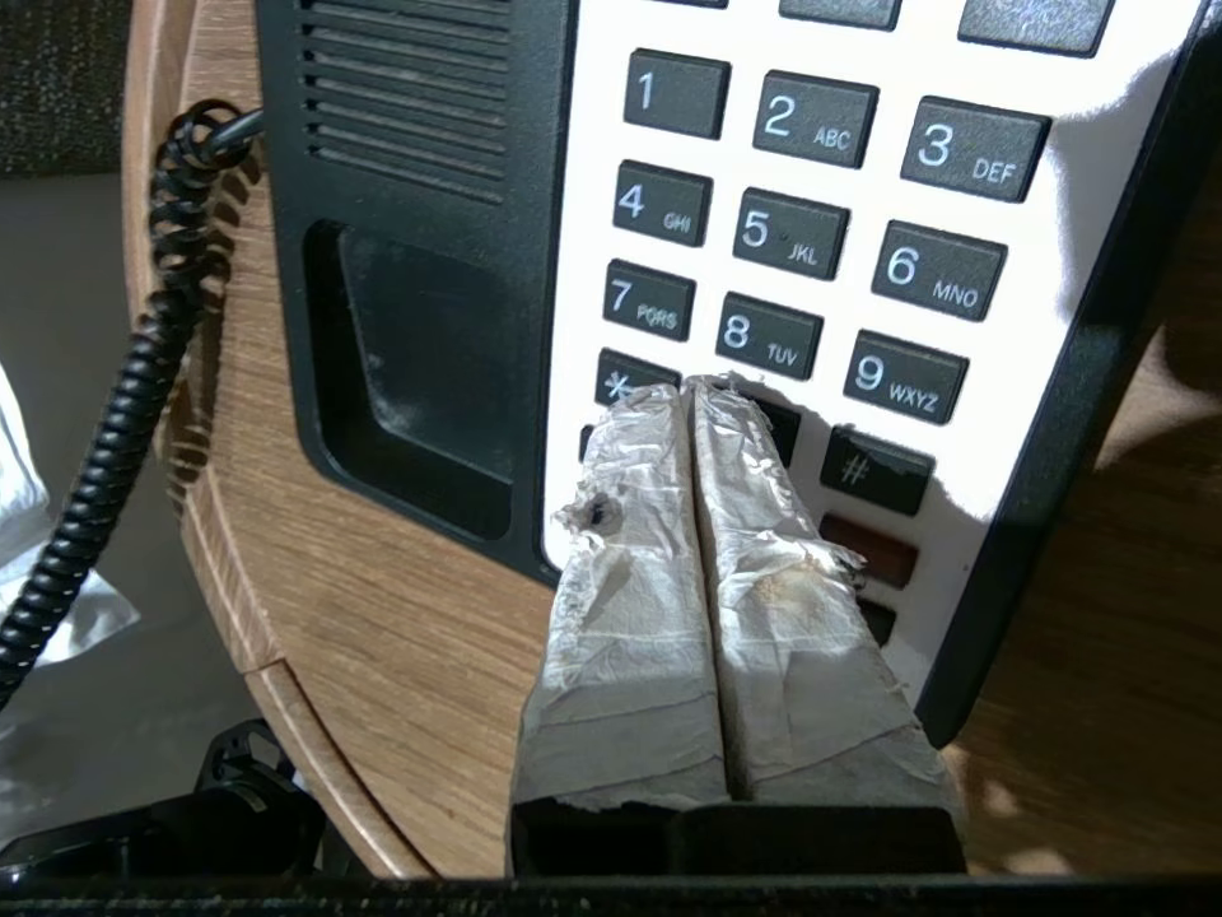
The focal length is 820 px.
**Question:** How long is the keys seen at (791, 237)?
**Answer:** around 1.4 cm

